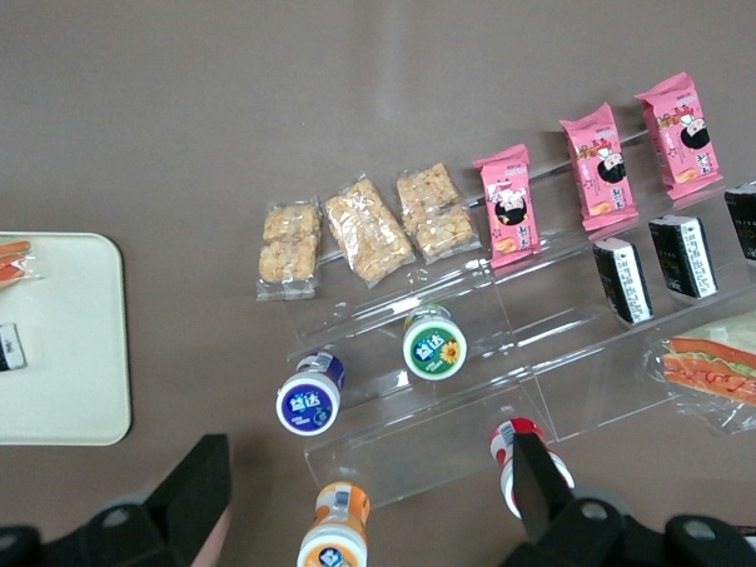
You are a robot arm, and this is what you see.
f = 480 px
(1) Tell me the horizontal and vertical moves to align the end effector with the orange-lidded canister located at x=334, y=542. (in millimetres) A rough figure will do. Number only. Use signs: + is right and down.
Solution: (-47, 187)
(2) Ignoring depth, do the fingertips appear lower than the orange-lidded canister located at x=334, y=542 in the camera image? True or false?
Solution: False
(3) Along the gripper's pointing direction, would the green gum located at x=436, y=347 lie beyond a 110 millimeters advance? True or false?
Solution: True
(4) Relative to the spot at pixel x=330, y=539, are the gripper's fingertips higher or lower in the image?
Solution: Higher
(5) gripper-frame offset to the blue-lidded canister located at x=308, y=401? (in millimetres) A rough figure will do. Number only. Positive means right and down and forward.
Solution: (-78, 95, 262)
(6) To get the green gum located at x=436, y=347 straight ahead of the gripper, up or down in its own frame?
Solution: down
